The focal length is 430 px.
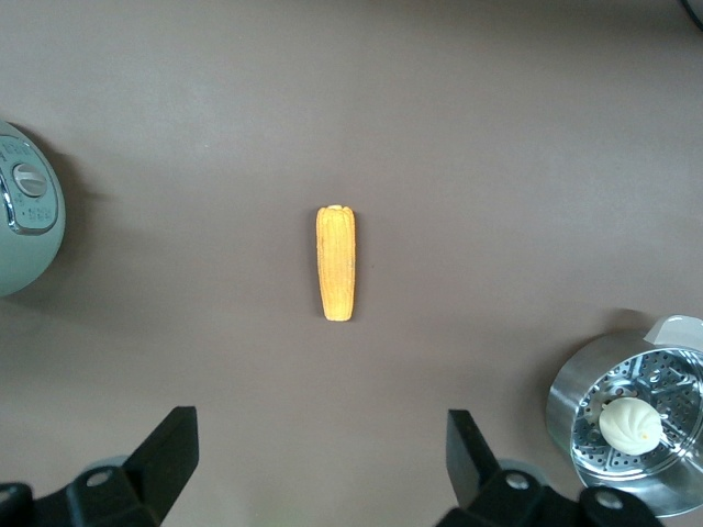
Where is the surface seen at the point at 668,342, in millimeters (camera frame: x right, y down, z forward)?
(419, 103, 562)

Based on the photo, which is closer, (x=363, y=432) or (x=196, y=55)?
(x=196, y=55)

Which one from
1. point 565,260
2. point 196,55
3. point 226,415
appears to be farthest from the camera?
point 226,415

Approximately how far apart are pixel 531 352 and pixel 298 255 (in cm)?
36.5

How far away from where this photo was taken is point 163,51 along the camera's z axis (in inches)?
21.83

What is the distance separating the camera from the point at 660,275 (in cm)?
59.7

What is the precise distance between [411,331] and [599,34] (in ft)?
1.528

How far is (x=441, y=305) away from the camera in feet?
1.989

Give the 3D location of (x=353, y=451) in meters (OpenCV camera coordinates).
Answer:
(-0.002, 0.283, 0.642)

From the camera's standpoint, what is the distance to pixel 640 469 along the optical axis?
632mm

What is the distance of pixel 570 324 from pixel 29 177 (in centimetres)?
72.9

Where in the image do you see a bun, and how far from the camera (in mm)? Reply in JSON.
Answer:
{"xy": [628, 424], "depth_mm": 587}

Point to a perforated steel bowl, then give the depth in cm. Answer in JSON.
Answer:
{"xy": [581, 384], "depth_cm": 56.5}

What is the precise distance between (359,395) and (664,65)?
24.05 inches

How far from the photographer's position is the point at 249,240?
0.593 meters

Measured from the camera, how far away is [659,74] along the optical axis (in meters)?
0.556

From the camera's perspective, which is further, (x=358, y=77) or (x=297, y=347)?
(x=297, y=347)

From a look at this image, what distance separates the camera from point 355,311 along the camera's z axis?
1.996 feet

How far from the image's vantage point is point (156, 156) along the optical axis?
57.6cm
